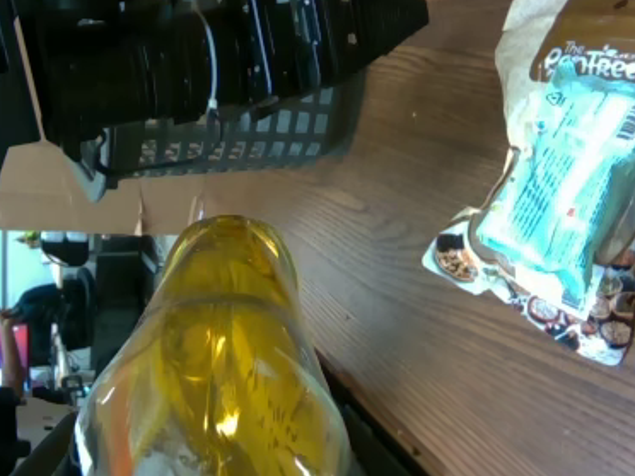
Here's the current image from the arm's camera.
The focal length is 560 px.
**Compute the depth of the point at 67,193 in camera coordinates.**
It's roughly 86.3cm from the lens.

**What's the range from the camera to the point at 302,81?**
Looks like 29.5cm.

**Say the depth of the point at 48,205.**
The depth is 85.2cm.

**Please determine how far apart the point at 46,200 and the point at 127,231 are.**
roughly 14.9cm

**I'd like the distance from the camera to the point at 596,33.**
36.8cm from the camera.

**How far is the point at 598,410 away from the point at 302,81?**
About 29.3cm apart.

